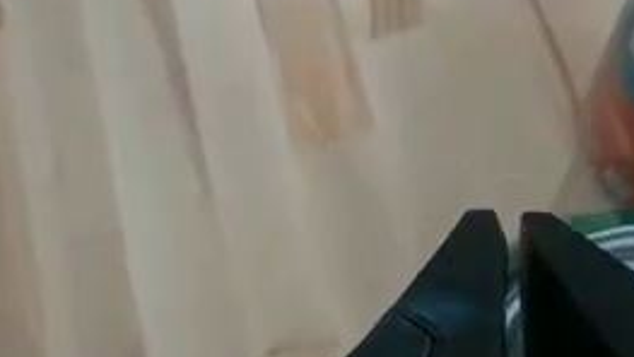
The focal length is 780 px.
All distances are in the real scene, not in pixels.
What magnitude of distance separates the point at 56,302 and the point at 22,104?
0.348 ft

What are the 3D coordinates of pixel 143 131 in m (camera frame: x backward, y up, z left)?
(-0.422, 0.025, 0.086)

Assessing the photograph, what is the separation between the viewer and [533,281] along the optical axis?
0.09m

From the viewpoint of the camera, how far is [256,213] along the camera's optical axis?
401 millimetres

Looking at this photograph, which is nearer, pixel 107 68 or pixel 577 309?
pixel 577 309

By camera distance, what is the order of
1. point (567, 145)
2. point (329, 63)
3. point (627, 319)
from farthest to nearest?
point (329, 63) → point (567, 145) → point (627, 319)

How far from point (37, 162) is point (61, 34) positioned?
71 mm

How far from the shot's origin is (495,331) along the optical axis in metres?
0.07

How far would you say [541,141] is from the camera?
38.5 cm

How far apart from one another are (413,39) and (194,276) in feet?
0.53

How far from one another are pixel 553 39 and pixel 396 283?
0.492 feet

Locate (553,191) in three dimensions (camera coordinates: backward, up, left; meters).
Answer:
(-0.377, -0.007, -0.117)

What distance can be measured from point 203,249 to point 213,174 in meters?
0.04

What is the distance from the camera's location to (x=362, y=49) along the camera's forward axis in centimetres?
41.3

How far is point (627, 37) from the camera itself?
0.17 metres

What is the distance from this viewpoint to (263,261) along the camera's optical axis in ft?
1.29

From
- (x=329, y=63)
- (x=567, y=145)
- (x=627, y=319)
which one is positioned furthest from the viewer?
(x=329, y=63)

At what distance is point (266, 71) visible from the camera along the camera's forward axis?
1.374 ft

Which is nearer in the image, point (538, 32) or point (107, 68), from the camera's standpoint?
point (538, 32)

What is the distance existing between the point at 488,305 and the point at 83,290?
1.166ft

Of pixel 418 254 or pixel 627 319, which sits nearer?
pixel 627 319

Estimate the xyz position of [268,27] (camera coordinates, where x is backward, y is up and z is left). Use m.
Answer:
(-0.425, 0.081, 0.024)

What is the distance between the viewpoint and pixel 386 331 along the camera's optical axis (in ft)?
0.24
